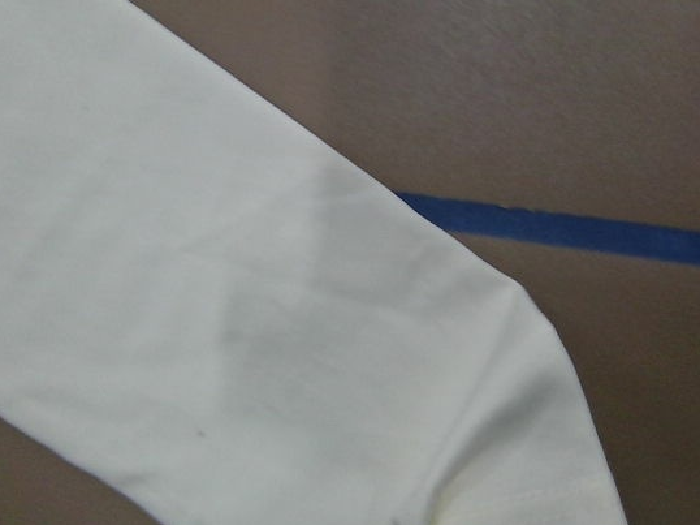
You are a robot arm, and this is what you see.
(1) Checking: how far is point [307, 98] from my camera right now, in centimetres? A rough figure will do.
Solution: 20 centimetres.
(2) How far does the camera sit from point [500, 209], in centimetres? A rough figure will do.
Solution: 18 centimetres.
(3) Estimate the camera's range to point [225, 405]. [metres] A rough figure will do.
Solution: 0.19 metres.
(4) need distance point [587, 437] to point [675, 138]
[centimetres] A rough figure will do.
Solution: 9 centimetres.
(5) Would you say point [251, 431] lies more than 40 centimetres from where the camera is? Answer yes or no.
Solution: No.
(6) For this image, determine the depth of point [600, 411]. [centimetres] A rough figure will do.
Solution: 18 centimetres.
